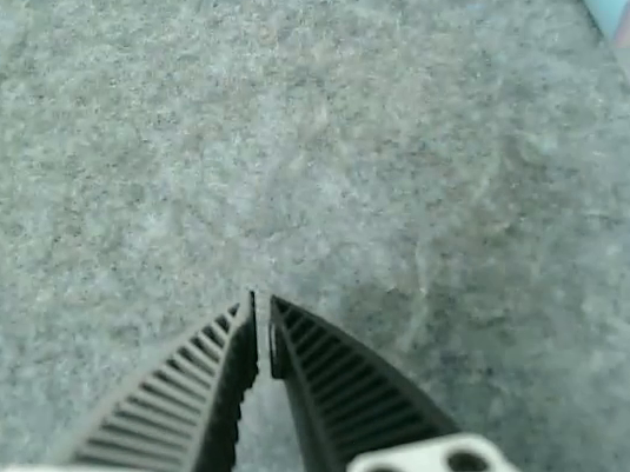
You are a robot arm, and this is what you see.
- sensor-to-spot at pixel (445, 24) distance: 0.18 metres
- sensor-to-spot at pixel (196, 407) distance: 0.09 metres
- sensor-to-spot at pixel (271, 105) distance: 0.18 metres
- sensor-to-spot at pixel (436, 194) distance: 0.16 metres
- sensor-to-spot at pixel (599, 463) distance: 0.13 metres
